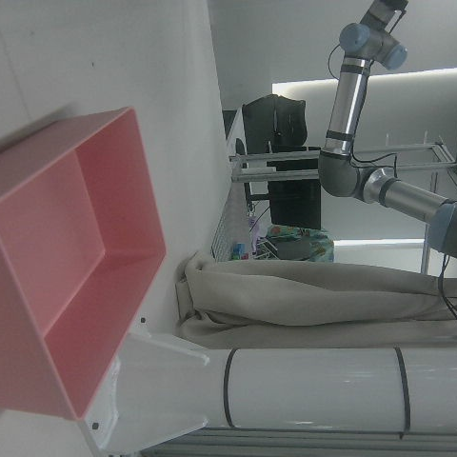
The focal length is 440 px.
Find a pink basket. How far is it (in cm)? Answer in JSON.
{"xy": [54, 249], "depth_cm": 57.1}
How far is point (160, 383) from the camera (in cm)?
68.4
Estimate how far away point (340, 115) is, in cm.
125.6
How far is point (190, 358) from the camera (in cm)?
68.8
